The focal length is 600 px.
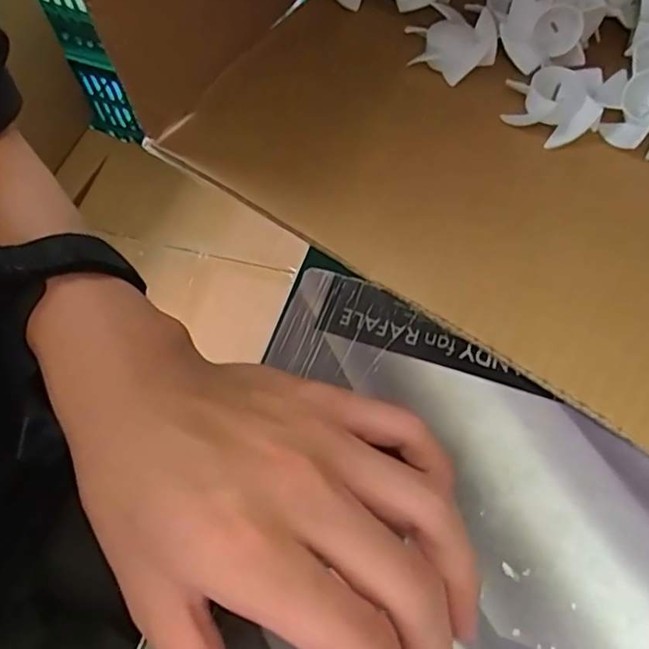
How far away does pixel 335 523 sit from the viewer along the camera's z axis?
175 millimetres

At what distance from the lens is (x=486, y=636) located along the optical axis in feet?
0.676

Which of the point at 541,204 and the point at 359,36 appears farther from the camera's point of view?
the point at 359,36

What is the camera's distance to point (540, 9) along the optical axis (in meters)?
0.277

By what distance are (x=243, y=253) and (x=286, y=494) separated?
62.8 cm

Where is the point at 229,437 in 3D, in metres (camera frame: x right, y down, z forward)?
(-0.030, 0.035, 0.193)

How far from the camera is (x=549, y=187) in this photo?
28.8 centimetres

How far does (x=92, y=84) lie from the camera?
2.865 ft

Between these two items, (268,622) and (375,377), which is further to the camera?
(375,377)

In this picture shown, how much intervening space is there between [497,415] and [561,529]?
0.044 meters

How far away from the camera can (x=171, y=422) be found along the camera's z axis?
196mm

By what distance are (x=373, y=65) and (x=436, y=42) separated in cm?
4.9

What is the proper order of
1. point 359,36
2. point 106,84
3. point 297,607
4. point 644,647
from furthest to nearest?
point 106,84
point 359,36
point 644,647
point 297,607

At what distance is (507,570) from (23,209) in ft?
0.821

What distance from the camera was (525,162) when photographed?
0.949 ft

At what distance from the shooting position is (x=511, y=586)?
212 millimetres

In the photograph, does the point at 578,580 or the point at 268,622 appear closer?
the point at 268,622

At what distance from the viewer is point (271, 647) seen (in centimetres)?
20.5

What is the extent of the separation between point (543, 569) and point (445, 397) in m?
0.067

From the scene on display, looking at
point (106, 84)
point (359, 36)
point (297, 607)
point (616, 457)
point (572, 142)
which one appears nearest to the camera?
point (297, 607)

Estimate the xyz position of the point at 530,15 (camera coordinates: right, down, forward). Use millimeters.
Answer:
(100, -150, 283)

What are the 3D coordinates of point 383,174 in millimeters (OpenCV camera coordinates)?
(36, -91, 362)
